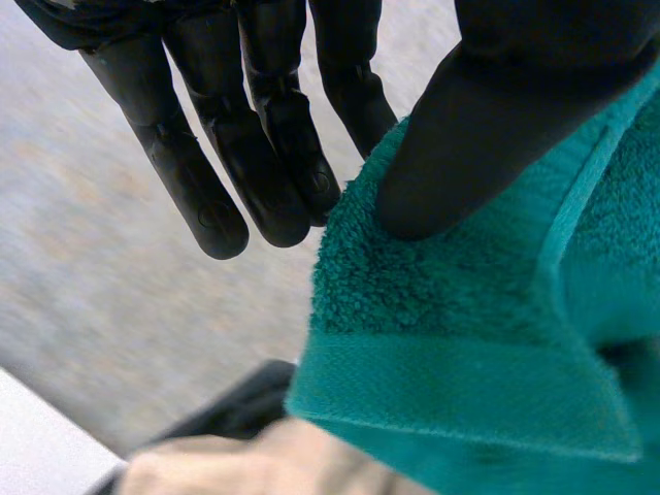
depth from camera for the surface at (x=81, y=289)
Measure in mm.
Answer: About 622mm
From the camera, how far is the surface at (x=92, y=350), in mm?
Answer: About 633mm
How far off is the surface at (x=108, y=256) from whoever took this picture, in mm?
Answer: About 630mm
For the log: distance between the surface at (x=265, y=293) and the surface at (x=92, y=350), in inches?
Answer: About 11.2in
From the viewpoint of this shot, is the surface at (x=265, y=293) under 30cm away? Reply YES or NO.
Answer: NO
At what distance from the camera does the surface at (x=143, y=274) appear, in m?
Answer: About 0.646m
